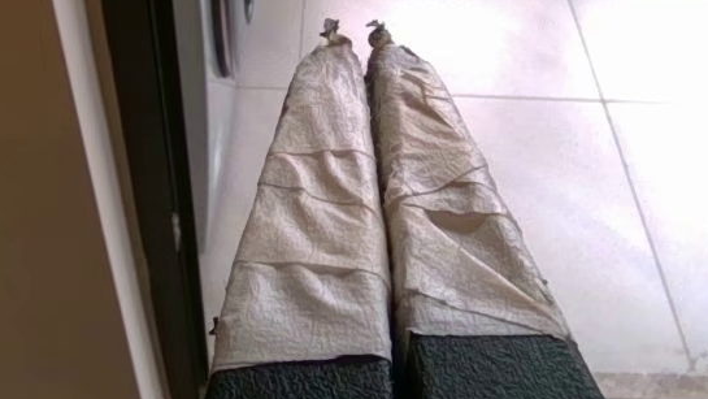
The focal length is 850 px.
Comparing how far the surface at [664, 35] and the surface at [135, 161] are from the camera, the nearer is the surface at [135, 161].
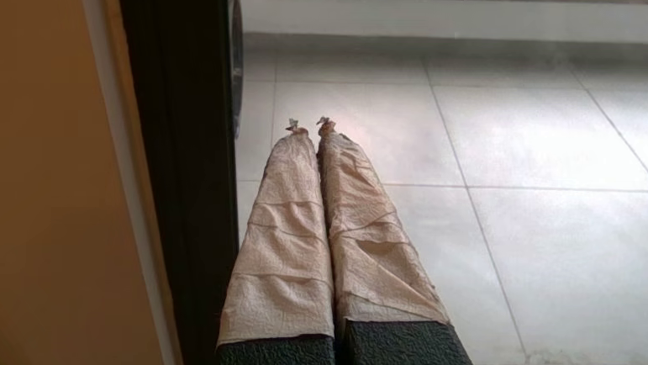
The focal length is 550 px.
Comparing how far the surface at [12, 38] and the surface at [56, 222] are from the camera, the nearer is the surface at [12, 38].
